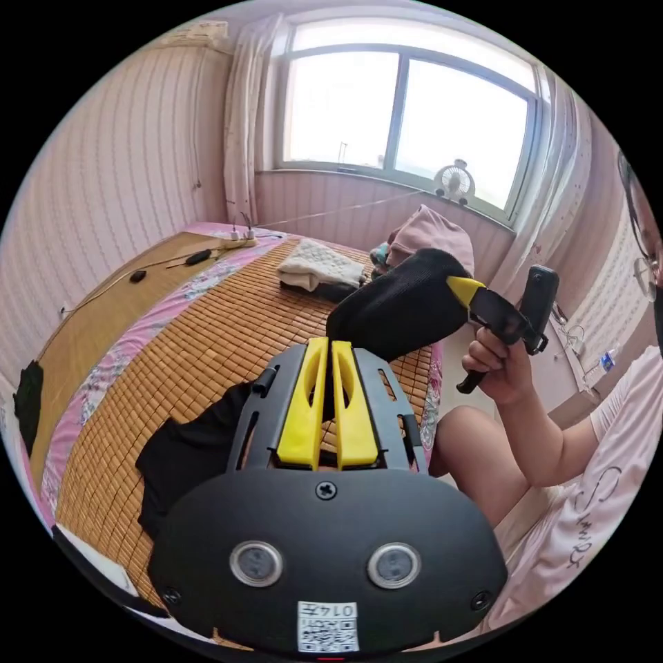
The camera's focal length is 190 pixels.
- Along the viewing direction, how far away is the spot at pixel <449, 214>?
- 1.143 metres
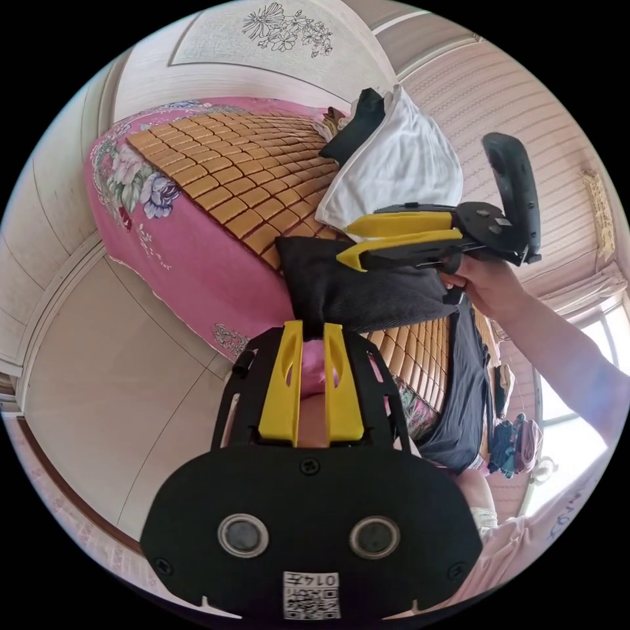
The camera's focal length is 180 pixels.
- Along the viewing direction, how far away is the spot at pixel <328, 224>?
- 0.249 metres
